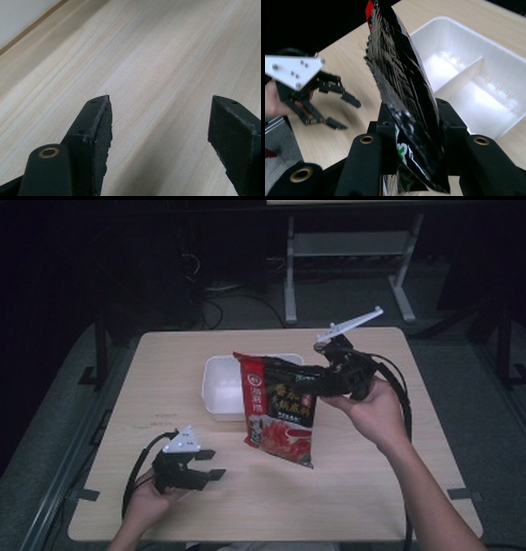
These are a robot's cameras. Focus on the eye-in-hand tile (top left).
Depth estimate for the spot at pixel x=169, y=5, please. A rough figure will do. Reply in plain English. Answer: The spot at pixel x=169, y=5 is at a depth of 21 centimeters.
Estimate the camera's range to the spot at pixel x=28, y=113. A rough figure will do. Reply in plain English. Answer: The distance between the camera and the spot at pixel x=28, y=113 comes out to 15 centimeters.
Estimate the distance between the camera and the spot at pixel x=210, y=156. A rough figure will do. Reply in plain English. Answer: In this image, the depth of the spot at pixel x=210, y=156 is roughly 14 centimeters.
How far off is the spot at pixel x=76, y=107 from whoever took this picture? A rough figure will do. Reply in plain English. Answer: The camera sees the spot at pixel x=76, y=107 at a depth of 15 centimeters.
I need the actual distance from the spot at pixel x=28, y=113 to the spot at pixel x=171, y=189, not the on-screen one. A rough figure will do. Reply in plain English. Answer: The direct distance between the spot at pixel x=28, y=113 and the spot at pixel x=171, y=189 works out to 10 centimeters.
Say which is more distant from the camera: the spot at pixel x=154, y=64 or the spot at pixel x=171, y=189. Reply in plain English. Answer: In terms of distance to the camera, between the spot at pixel x=154, y=64 and the spot at pixel x=171, y=189 the larger belongs to the spot at pixel x=154, y=64.
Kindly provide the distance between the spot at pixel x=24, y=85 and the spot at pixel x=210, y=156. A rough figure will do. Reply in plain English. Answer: The distance separating the spot at pixel x=24, y=85 and the spot at pixel x=210, y=156 is roughly 14 centimeters.
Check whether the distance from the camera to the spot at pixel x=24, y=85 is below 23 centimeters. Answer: Yes.
